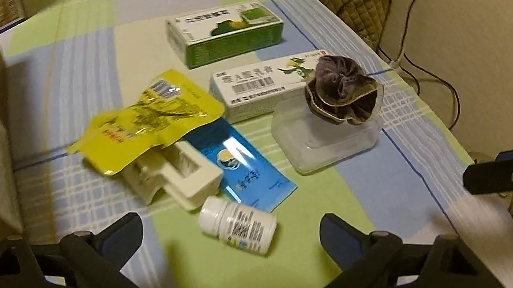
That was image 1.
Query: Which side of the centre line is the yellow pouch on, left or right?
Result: Left
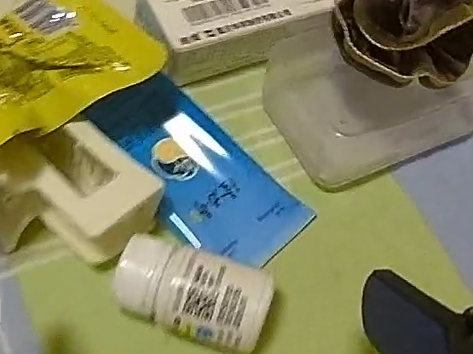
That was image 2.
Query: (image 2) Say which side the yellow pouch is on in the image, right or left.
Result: Left
